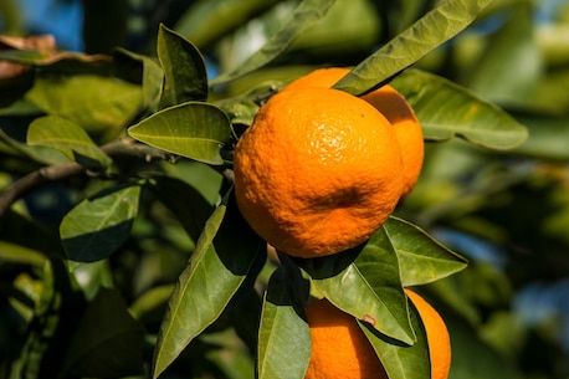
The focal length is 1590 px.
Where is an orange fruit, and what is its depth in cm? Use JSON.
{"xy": [317, 172], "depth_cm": 60.3}
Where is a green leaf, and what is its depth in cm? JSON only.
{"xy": [208, 282], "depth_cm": 61.9}
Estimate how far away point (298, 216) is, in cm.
60.7
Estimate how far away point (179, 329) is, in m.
0.606
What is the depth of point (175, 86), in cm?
65.3
